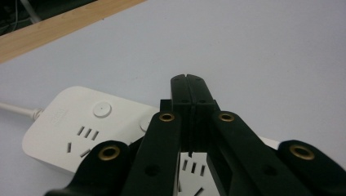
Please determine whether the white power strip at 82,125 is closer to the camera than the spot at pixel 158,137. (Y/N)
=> N
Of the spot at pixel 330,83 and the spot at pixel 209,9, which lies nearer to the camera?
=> spot at pixel 330,83
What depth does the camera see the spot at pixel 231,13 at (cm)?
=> 30.2
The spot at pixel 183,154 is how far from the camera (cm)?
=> 13.0
